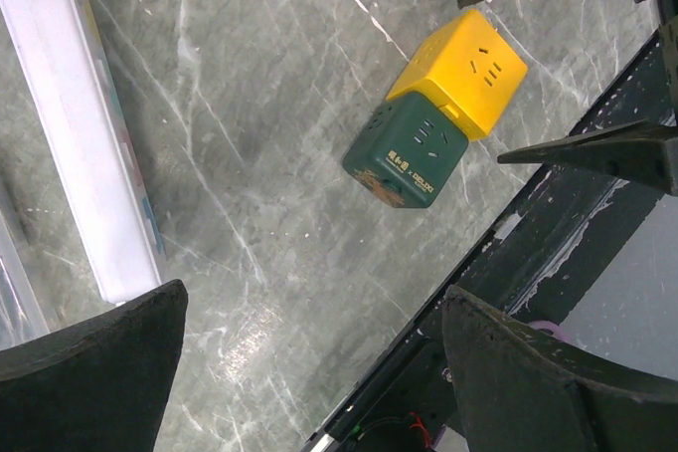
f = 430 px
A caption banner slides in from one edge of the photo. From which edge, bottom or top, must it come to cover the white power strip located at column 53, row 30 before the green cube located at column 411, row 143? -> top
From the camera's own point of view, is the yellow cube located at column 465, row 70 toward its right or left? -> right
If you rotated this photo by 180 degrees, would the white power strip located at column 53, row 30 be the lower of the two, compared with the green cube located at column 411, row 143? -> yes
To slide the yellow cube located at column 465, row 70 horizontally in the image until it touches the white power strip located at column 53, row 30, which way does the yellow cube located at column 465, row 70 move, right or left? -> left
If this photo were mirrored left-to-right, would the white power strip located at column 53, row 30 then appear to the left of the green cube located at column 411, row 143? -> no
